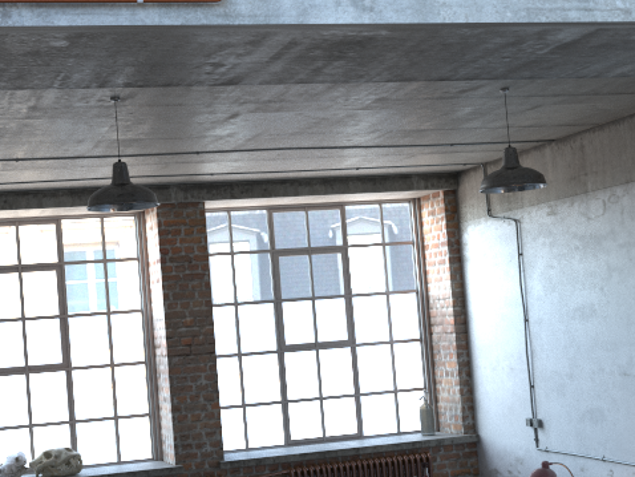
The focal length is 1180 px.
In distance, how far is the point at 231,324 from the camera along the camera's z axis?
45.4ft

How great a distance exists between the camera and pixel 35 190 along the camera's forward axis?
1236 cm

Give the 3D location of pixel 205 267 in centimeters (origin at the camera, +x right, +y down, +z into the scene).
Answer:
(-124, 32, 1299)

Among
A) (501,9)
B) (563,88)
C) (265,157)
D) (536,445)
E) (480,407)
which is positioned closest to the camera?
(501,9)

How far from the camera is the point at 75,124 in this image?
8818mm

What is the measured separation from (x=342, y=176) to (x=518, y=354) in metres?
2.77

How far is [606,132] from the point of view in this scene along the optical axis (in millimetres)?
11126

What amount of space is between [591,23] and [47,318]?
9225 mm

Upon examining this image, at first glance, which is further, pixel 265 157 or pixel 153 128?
pixel 265 157

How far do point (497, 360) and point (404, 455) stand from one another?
149 centimetres

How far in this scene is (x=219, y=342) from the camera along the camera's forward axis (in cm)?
1377

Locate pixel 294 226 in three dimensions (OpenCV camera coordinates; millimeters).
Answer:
(-285, -142, 14207)

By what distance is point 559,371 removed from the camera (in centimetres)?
1207

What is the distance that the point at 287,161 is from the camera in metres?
11.8

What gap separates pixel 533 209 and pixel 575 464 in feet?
8.61

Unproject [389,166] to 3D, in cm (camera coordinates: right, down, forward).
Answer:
(78, -78, 1295)

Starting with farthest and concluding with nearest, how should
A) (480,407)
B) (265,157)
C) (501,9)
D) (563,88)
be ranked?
(480,407)
(265,157)
(563,88)
(501,9)

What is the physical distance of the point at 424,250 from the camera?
14.6 meters

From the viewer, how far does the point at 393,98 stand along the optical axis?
8.98 metres

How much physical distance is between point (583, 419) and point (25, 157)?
5912mm

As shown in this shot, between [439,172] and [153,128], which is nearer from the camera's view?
[153,128]

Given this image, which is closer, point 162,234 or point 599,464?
point 599,464

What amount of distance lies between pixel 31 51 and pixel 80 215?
880 cm
